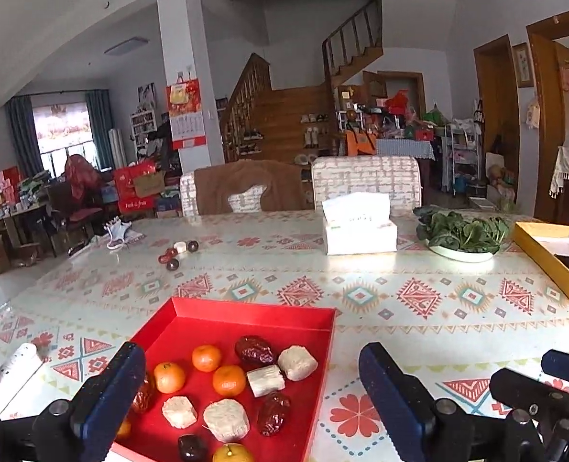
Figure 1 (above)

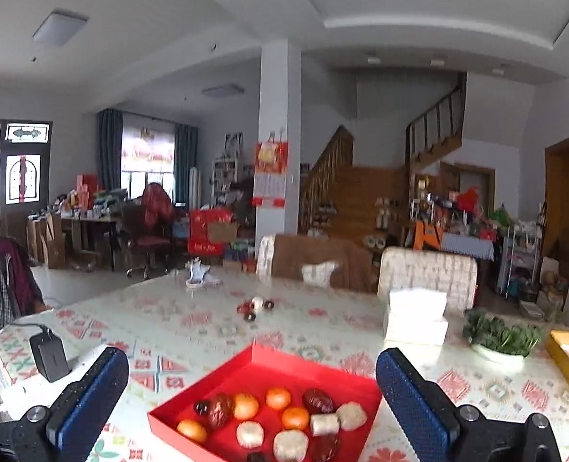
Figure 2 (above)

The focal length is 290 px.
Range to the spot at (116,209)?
3.36 m

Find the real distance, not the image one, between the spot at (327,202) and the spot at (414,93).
2.83 m

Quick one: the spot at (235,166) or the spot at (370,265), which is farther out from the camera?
the spot at (235,166)

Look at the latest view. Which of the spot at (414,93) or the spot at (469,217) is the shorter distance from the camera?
the spot at (469,217)

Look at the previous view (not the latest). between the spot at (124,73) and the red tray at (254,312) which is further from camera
the spot at (124,73)

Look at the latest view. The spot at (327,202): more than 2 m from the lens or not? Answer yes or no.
yes

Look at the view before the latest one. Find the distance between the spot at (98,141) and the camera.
5.73 m

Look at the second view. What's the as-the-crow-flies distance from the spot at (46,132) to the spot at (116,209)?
2.65 m

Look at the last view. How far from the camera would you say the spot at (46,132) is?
3.80 m

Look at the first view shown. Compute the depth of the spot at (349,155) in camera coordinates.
2.59 m

